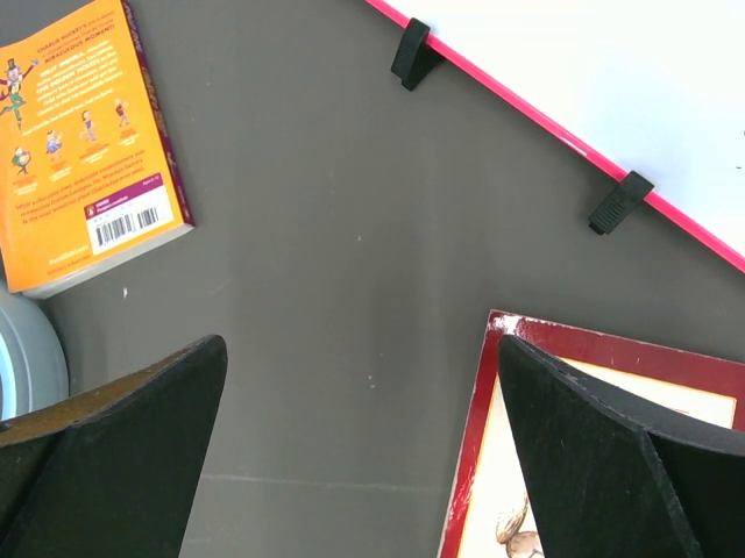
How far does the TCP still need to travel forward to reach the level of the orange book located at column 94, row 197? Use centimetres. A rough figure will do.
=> 16
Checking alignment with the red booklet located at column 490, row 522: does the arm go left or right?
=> right
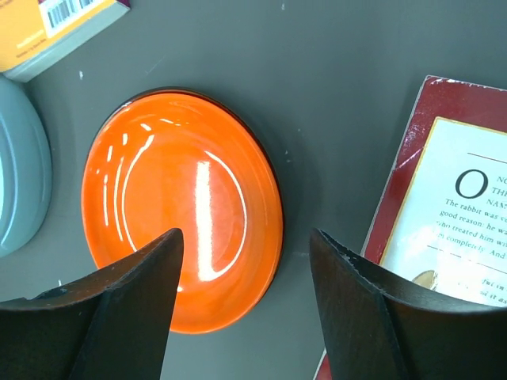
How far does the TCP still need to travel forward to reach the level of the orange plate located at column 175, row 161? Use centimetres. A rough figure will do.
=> 6
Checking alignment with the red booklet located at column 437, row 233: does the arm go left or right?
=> right
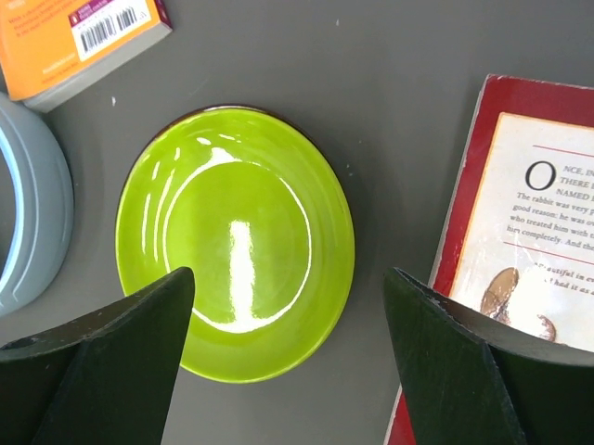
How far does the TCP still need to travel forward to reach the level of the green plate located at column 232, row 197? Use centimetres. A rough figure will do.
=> 7
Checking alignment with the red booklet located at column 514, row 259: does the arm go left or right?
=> right
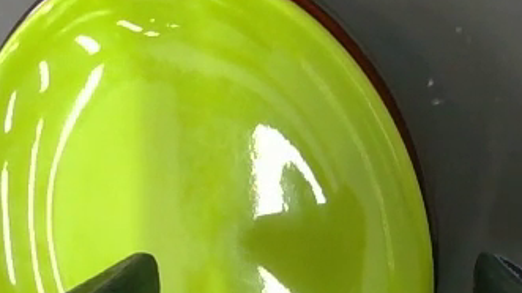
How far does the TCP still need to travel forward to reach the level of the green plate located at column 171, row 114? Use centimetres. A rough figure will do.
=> 4
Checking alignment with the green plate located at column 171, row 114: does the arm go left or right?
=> left
